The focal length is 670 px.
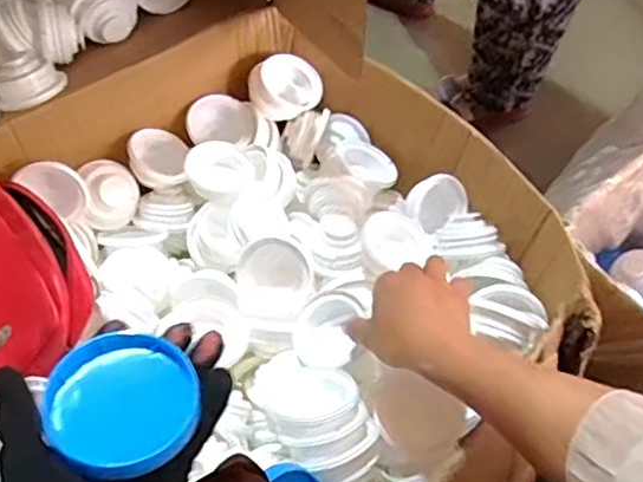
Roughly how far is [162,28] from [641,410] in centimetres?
59.5

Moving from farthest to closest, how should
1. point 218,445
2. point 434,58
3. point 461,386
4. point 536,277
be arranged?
point 434,58
point 536,277
point 218,445
point 461,386

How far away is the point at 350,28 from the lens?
0.587 m

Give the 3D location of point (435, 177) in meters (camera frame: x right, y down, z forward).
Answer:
(0.118, -0.066, 0.703)

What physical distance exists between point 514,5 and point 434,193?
382 mm

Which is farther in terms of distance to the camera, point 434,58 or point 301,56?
point 434,58

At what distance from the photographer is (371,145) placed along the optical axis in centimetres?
76.2

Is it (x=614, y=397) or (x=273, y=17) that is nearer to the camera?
(x=614, y=397)

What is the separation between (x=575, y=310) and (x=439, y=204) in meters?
0.185

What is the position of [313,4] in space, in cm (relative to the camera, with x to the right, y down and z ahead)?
(-0.8, -22.3, 62.9)

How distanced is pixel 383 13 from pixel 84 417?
1082 millimetres

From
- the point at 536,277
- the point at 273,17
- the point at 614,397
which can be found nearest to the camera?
the point at 614,397

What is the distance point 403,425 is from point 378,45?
863mm

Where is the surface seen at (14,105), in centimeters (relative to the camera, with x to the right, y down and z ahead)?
(-29.9, -13.2, 63.5)

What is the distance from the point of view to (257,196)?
2.278 feet

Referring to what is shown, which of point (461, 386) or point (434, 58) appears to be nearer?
point (461, 386)

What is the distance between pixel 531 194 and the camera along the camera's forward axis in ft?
2.094

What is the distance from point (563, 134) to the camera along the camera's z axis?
1.152 meters

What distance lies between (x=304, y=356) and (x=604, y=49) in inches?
47.70

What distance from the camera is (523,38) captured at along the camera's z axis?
38.34 inches

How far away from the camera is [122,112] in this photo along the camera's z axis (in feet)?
2.325

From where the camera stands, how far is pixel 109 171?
2.214 feet

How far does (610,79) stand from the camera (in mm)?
1528
